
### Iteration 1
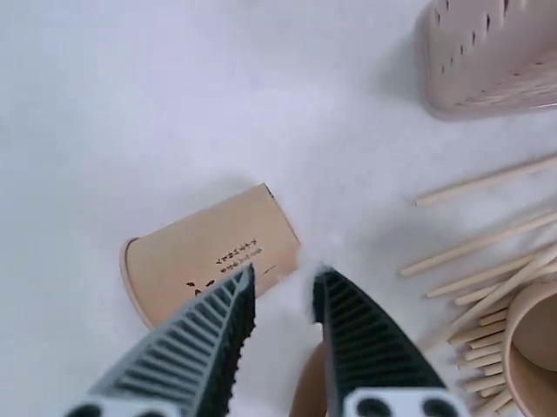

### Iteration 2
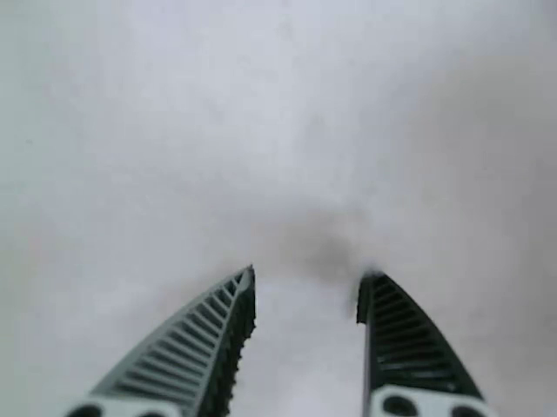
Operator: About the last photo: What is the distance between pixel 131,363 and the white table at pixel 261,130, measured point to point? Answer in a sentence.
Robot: It's about 71 mm.
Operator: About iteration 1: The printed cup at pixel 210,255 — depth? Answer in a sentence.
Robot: It's 195 mm away.
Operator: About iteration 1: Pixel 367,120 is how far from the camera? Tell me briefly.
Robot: Close to 237 mm.
